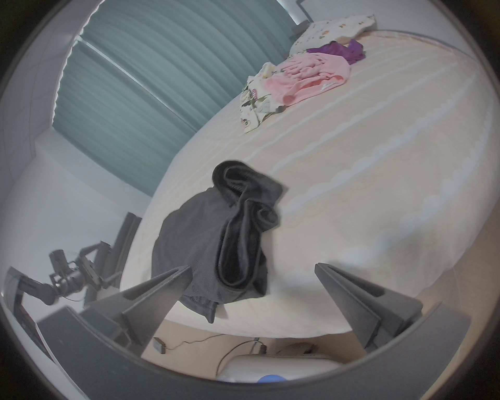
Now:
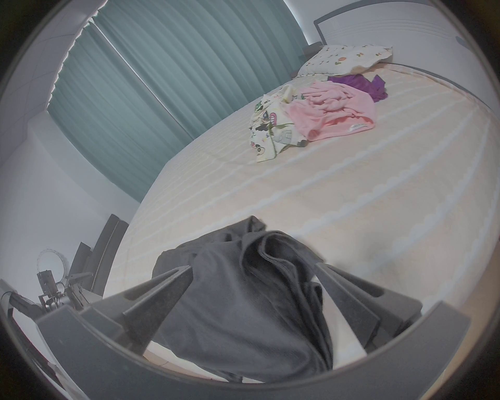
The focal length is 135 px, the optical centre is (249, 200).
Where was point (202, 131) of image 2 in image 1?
[203, 122]
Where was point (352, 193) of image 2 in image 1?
[317, 134]
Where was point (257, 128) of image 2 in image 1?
[243, 105]
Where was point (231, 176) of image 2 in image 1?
[224, 149]
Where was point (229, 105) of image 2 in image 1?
[227, 94]
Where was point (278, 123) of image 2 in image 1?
[258, 96]
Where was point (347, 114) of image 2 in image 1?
[321, 77]
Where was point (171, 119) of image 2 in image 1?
[174, 116]
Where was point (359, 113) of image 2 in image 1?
[331, 74]
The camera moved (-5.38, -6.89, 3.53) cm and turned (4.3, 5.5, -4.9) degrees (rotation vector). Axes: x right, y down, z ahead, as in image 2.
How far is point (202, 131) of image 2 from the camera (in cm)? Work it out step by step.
Match in image 1: (203, 122)
Lens distortion: too large to triangulate
Depth by eye ≈ 147.5 cm
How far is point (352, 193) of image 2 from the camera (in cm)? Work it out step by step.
Match in image 1: (317, 134)
Lens distortion: too large to triangulate
Depth by eye ≈ 16.4 cm
